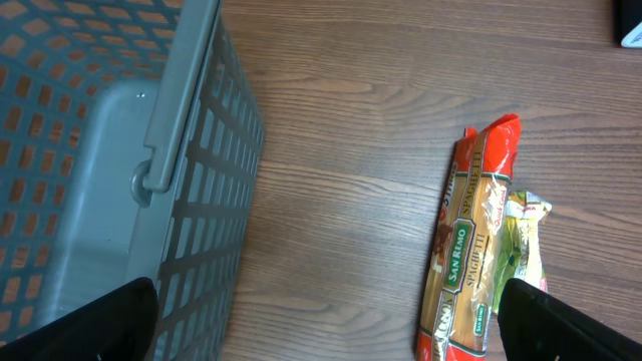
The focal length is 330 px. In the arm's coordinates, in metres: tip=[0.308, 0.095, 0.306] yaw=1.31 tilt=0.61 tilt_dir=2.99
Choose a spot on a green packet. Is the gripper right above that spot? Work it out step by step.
Green packet: at (527, 209)
Spot straight below the gripper: (340, 246)
Gap right in the image: about 0.199 m
Gap up in the image: about 0.045 m
Image right, in the arm's axes = (cos(yaw), sin(yaw)) = (cos(1.31), sin(1.31)) = (0.258, 0.966)
Image up, in the arm's axes = (-sin(yaw), cos(yaw)) = (-0.966, 0.258)
Move = gap right * image right + gap up * image up = 0.199 * (0.258, 0.966) + 0.045 * (-0.966, 0.258) = (0.008, 0.204) m
Target = tip + move = (0.308, 0.095) + (0.008, 0.204) = (0.316, 0.299) m
Distance to move = sqrt(0.008^2 + 0.204^2) = 0.204 m
Lined up (within 0.02 m)? 0.204 >= 0.02, so no
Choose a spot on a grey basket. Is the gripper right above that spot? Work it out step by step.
Grey basket: at (132, 128)
Spot straight below the gripper: (340, 246)
Gap right in the image: about -0.285 m
Gap up in the image: about 0.154 m
Image right, in the arm's axes = (cos(yaw), sin(yaw)) = (cos(1.31), sin(1.31)) = (0.258, 0.966)
Image up, in the arm's axes = (-sin(yaw), cos(yaw)) = (-0.966, 0.258)
Move = gap right * image right + gap up * image up = -0.285 * (0.258, 0.966) + 0.154 * (-0.966, 0.258) = (-0.222, -0.236) m
Target = tip + move = (0.308, 0.095) + (-0.222, -0.236) = (0.086, -0.141) m
Distance to move = sqrt((-0.222)^2 + (-0.236)^2) = 0.324 m
Lined up (within 0.02 m)? 0.324 >= 0.02, so no
